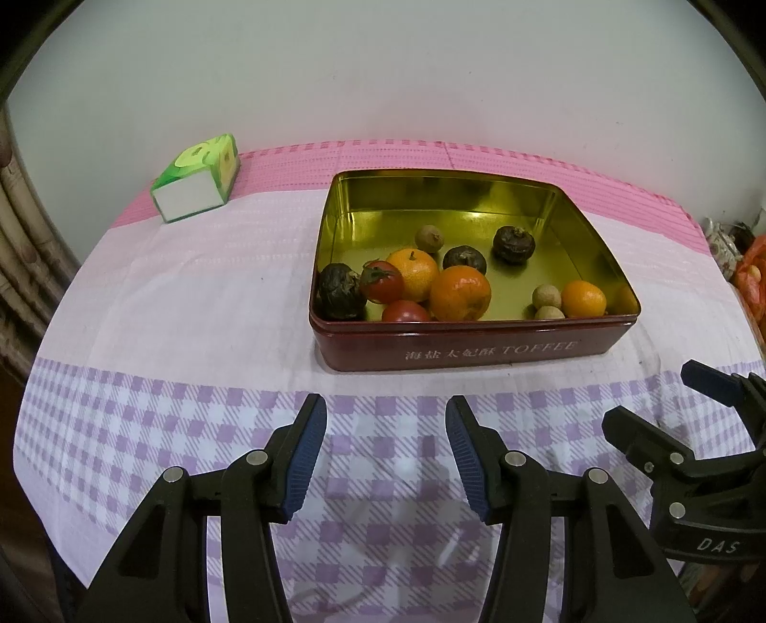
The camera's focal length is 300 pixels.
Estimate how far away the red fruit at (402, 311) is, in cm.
18.4
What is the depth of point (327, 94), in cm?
34.3
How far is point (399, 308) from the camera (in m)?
0.18
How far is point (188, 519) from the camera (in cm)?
5.1
